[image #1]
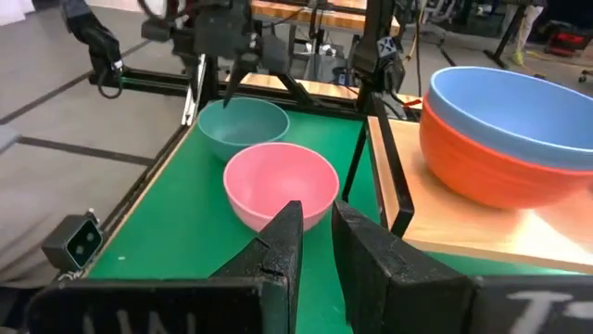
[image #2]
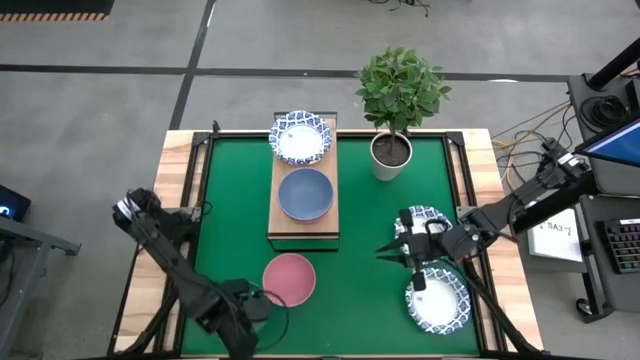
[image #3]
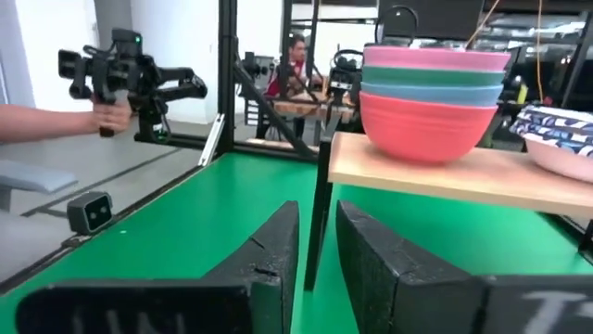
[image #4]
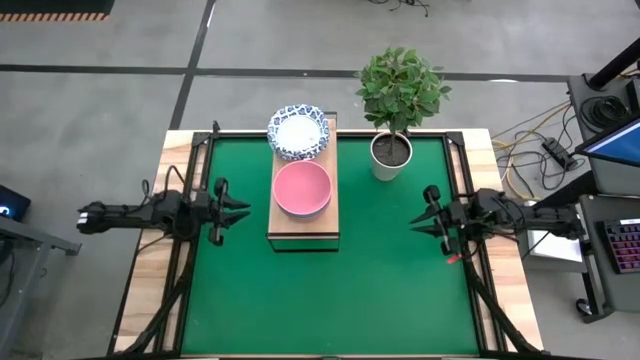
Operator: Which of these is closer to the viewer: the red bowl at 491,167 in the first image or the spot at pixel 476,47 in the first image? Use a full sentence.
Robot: From the camera's viewpoint, the closer of the red bowl at 491,167 in the first image and the spot at pixel 476,47 in the first image is the red bowl at 491,167 in the first image.
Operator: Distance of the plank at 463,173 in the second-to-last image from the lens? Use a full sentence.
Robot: The z-distance from the camera to the plank at 463,173 in the second-to-last image is 32 cm.
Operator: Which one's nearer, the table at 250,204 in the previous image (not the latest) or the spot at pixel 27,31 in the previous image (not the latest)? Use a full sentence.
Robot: Between the table at 250,204 in the previous image (not the latest) and the spot at pixel 27,31 in the previous image (not the latest), the lens is nearest to the table at 250,204 in the previous image (not the latest).
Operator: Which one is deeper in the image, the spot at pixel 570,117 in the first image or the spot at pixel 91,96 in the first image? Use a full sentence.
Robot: Of the spot at pixel 91,96 in the first image and the spot at pixel 570,117 in the first image, the camera is farther from the spot at pixel 91,96 in the first image.
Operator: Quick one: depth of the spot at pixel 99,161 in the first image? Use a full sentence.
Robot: The spot at pixel 99,161 in the first image sits 167 cm from the camera.
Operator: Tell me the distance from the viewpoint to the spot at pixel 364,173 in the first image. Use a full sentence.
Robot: From the lens, the spot at pixel 364,173 in the first image is about 54 cm away.
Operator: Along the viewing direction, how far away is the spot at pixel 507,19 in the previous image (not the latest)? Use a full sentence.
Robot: From the look of it, the spot at pixel 507,19 in the previous image (not the latest) is 352 cm from the camera.
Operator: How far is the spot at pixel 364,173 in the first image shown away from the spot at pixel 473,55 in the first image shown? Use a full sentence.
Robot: The spot at pixel 364,173 in the first image shown and the spot at pixel 473,55 in the first image shown sit about 462 cm from each other.
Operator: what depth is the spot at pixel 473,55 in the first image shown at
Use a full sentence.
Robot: The picture puts the spot at pixel 473,55 in the first image shown at a depth of 418 cm.
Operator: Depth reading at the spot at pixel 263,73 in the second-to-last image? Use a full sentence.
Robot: The picture puts the spot at pixel 263,73 in the second-to-last image at a depth of 307 cm.
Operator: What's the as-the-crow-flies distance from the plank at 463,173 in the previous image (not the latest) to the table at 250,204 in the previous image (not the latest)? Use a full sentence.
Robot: Measured point to point, the plank at 463,173 in the previous image (not the latest) and the table at 250,204 in the previous image (not the latest) are 35 cm apart.
